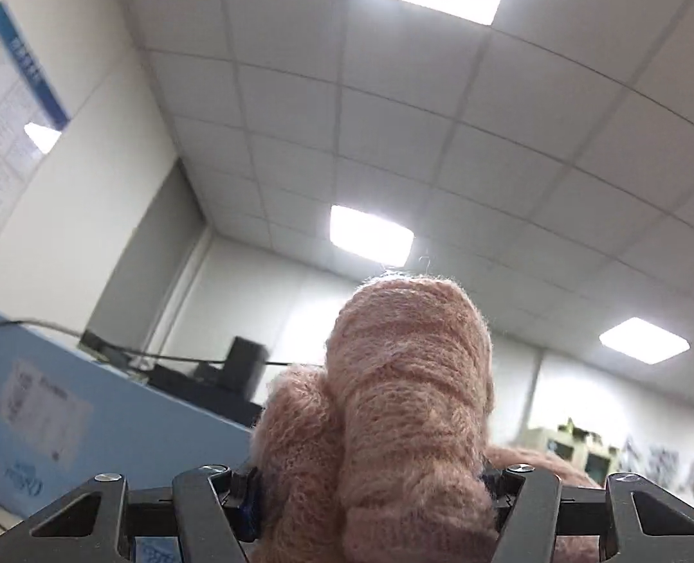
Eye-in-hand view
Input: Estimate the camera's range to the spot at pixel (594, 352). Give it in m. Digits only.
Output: 3.865
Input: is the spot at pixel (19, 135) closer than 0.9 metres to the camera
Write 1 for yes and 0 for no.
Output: 0
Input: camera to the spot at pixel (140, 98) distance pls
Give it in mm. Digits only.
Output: 2637
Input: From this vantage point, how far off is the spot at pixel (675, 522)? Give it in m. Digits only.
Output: 0.066
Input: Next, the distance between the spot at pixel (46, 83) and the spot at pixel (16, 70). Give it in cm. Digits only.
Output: 22.3
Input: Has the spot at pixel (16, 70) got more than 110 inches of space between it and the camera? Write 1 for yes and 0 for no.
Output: 0
